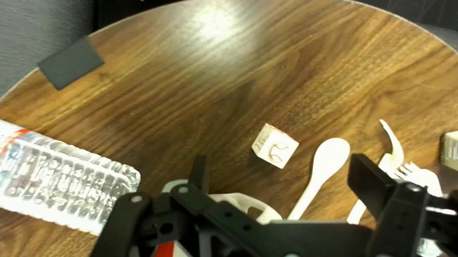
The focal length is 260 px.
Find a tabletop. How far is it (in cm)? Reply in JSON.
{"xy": [171, 89], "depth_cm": 25.2}
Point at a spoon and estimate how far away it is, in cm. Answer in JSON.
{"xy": [321, 172], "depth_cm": 29.6}
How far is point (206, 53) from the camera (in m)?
0.25
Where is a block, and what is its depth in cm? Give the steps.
Position in the image: (274, 146)
Edge pixels: (257, 136), (290, 156)
Span in pixels = √((290 - 257)² + (156 - 136)²) = 39 px
True span ≈ 4.0 cm
Depth = focal length × true span / span in pixels = 260 × 4.0 / 39 = 26.7 cm
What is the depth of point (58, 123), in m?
0.25
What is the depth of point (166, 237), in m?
0.11
